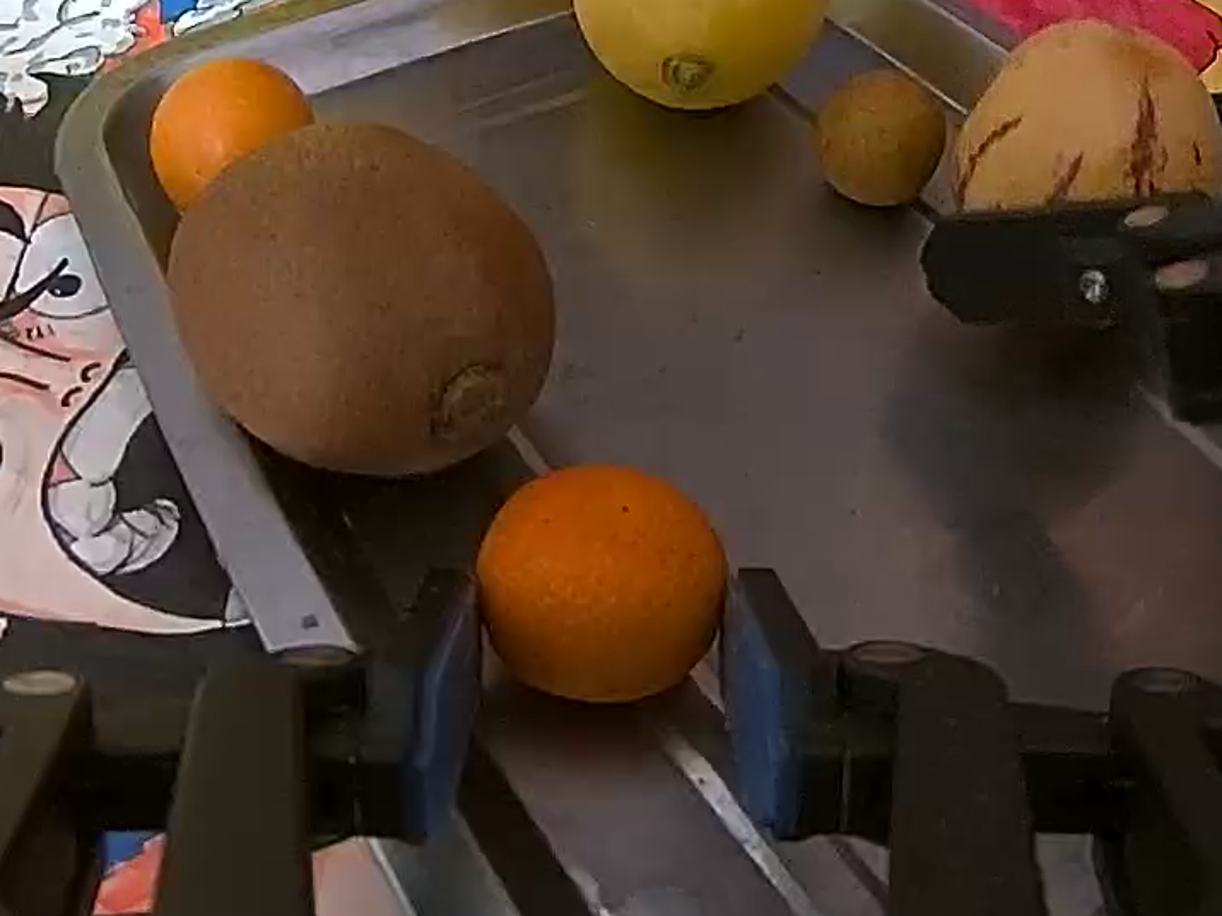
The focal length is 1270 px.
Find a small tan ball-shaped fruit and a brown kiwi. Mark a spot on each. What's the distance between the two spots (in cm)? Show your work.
Small tan ball-shaped fruit: pixel (881, 137), depth ≈ 24.5 cm
Brown kiwi: pixel (363, 299), depth ≈ 17.2 cm
Offset in the image plane ≈ 9.3 cm
Depth offset = 24.5 - 17.2 = 7.3 cm
Distance = √(offset in the image plane² + depth offset²) = √(9.3² + 7.3²) = 11.8 cm
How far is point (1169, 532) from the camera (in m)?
0.194
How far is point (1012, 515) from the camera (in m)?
0.199
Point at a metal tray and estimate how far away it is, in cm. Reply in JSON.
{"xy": [932, 445], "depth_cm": 21.0}
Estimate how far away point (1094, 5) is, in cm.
35.6
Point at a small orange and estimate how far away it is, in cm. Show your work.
Location: (602, 602)
Edges: (576, 700), (623, 467)
Size in pixels = √((623 - 576)² + (700 - 467)²) = 238 px
Physical size ≈ 3.0 cm
Depth = focal length · physical size / size in pixels = 1270 · 3.0 / 238 = 16.0 cm
